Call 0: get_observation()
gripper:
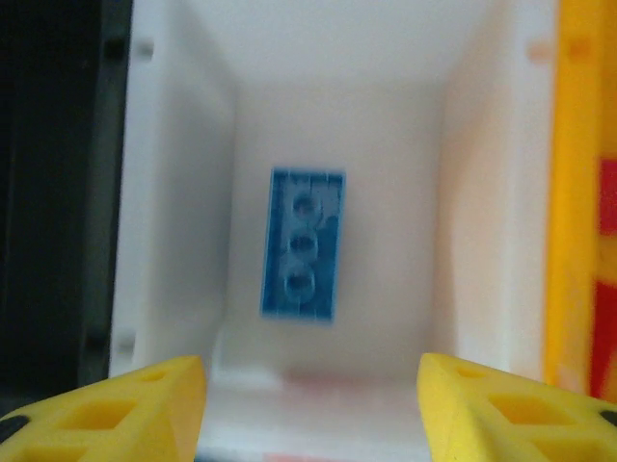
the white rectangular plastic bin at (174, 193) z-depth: 125 millimetres.
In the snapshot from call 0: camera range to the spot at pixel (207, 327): 166 millimetres.
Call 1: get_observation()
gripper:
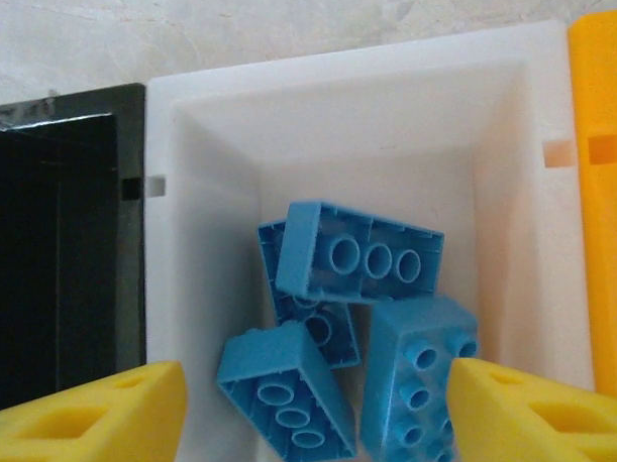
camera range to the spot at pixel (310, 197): 188 millimetres.
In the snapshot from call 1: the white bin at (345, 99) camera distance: 126 millimetres.
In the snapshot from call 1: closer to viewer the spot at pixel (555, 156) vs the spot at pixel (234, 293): The spot at pixel (555, 156).
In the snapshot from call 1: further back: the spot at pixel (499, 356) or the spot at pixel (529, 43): The spot at pixel (499, 356).
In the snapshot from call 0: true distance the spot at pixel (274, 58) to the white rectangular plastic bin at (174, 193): 80 millimetres.
